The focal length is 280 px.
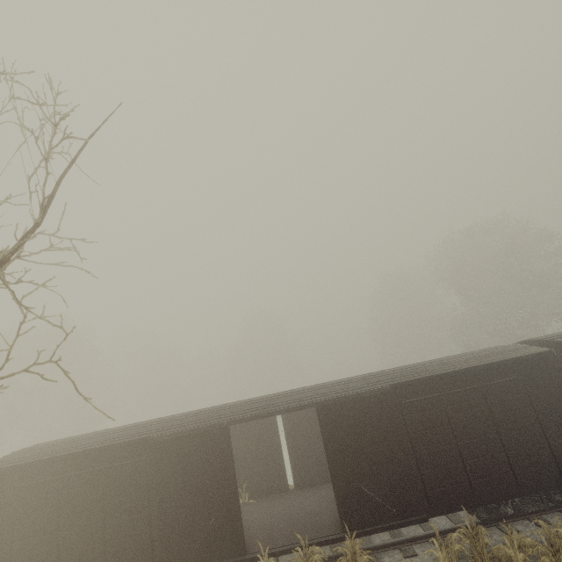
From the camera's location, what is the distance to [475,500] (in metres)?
8.08

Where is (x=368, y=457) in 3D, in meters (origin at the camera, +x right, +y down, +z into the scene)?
(2.61, 5.29, 8.41)

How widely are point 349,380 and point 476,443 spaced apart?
403 centimetres

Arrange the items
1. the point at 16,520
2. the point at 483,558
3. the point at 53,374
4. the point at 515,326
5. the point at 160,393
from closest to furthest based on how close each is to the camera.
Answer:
the point at 483,558, the point at 16,520, the point at 515,326, the point at 53,374, the point at 160,393

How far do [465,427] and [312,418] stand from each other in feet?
18.3

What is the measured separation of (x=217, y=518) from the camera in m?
8.09

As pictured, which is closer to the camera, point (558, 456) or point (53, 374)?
point (558, 456)

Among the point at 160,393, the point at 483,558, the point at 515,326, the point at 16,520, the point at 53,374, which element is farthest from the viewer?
the point at 160,393

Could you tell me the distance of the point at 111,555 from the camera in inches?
313

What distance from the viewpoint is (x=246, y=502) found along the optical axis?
10938 millimetres

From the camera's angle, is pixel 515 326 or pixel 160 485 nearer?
pixel 160 485

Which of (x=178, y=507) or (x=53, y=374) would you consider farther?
(x=53, y=374)

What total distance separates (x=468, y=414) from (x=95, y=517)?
37.9 feet

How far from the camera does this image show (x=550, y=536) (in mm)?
7281

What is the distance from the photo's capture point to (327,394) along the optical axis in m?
9.09

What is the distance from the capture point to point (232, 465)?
27.7 ft

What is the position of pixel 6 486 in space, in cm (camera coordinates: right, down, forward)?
(-826, 620, 846)

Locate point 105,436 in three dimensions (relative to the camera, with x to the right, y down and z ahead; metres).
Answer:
(-5.89, 5.24, 9.45)
